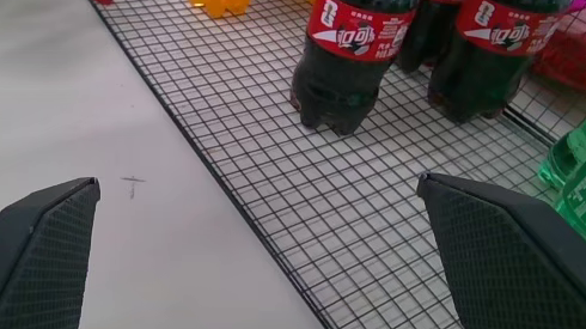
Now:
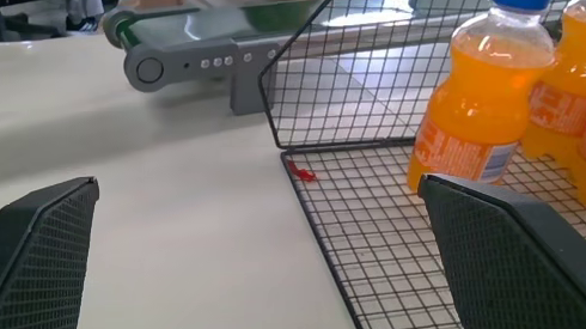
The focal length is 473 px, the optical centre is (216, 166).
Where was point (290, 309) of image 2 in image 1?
[101, 87]
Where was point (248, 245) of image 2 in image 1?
[60, 52]
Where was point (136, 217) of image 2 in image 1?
out of view
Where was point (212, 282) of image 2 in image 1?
[33, 79]
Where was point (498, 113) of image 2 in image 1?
out of view
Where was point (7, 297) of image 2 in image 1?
on the gripper
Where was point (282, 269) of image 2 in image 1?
[92, 64]
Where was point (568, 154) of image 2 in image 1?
out of view
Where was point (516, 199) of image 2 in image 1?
on the gripper
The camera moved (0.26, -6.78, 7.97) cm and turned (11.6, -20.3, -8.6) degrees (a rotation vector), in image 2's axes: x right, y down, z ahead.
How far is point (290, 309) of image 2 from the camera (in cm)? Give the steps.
In image 1: (101, 87)
Lens distortion: small
Without the rotation = (101, 87) rotated by (-11.6, 20.3, 8.6) degrees = (277, 181)
Shift in y = 181 - 309 = -128 px
Pixels from centre = 181 - 166 = 15 px
Depth = (focal length * move down - pixels from centre * move ahead) / shift = (473 * (-6.78) - 15 * 7.97) / (-128) = (-3206.94 - 119.55) / (-128) = -3326.49 / (-128) = 26.0 cm
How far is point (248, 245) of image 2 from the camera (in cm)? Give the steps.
In image 1: (60, 52)
Lens distortion: small
Without the rotation = (60, 52) rotated by (-11.6, 20.3, 8.6) degrees = (245, 145)
Shift in y = 145 - 245 = -100 px
Pixels from centre = 145 - 166 = -21 px
Depth = (focal length * move down - pixels from centre * move ahead) / shift = (473 * (-6.78) - (-21) * 7.97) / (-100) = (-3206.94 - (-167.37)) / (-100) = -3039.57 / (-100) = 30.4 cm
